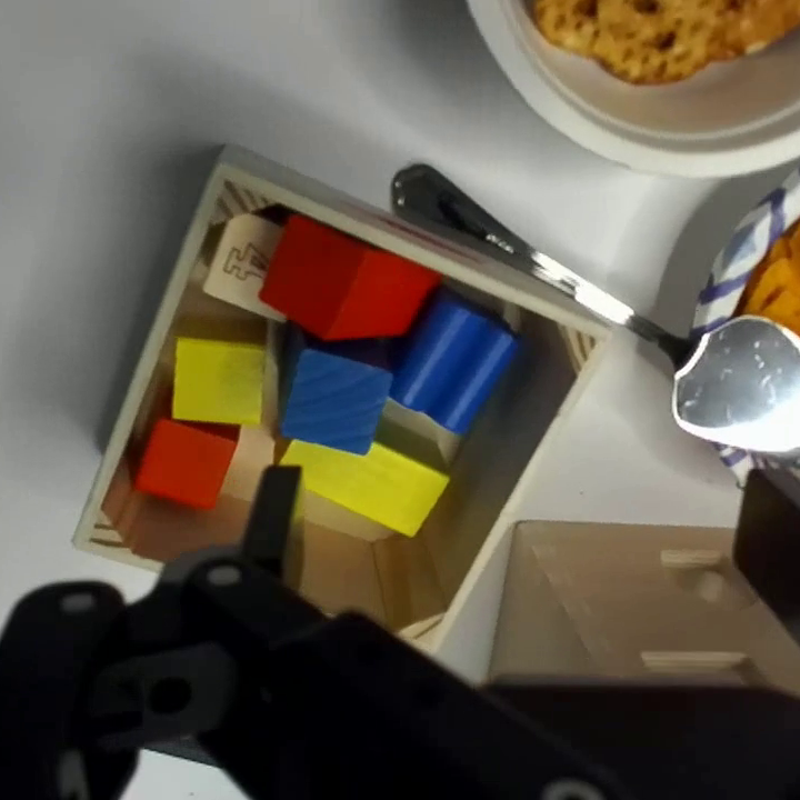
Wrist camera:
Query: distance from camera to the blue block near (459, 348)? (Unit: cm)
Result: 27.9 cm
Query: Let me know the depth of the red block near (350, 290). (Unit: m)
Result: 0.239 m
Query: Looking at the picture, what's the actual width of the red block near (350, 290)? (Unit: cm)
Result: 3.0 cm
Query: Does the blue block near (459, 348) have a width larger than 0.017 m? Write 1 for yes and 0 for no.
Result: 1
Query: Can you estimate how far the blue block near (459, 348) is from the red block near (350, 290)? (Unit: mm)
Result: 57 mm
